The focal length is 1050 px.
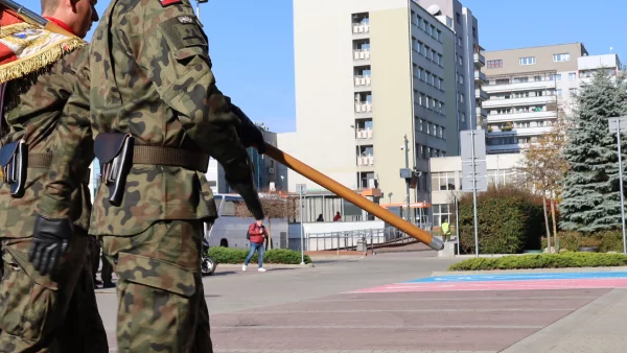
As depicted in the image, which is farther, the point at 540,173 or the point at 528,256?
the point at 540,173

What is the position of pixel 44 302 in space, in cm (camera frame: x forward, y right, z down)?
(413, -107, 50)

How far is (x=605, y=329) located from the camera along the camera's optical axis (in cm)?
1113

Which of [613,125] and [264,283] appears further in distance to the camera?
[613,125]

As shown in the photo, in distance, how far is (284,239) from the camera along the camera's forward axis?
5213 centimetres

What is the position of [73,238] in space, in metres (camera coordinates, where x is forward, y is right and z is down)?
(4.19, -0.97, 0.25)

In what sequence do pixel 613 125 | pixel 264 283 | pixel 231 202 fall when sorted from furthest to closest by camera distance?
pixel 231 202 → pixel 613 125 → pixel 264 283

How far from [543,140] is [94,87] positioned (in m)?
60.4

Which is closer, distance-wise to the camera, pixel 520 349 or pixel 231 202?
pixel 520 349

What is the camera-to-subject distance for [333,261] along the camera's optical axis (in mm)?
42259

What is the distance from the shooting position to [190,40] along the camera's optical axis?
11.4 ft

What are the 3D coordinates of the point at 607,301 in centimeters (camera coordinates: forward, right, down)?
(1495, 398, 170)

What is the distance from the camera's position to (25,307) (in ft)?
13.5

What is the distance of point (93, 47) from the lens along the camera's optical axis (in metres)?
3.77

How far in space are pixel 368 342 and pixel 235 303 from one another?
7398 millimetres

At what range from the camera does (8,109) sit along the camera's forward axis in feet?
15.1

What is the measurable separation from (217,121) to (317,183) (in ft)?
4.34

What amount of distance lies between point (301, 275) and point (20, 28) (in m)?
24.7

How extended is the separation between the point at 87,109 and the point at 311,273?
26.4 metres

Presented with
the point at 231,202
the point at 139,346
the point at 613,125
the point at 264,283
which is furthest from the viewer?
the point at 231,202

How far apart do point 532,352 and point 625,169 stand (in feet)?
119

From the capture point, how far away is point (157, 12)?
138 inches

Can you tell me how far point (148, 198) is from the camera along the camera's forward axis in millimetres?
3471
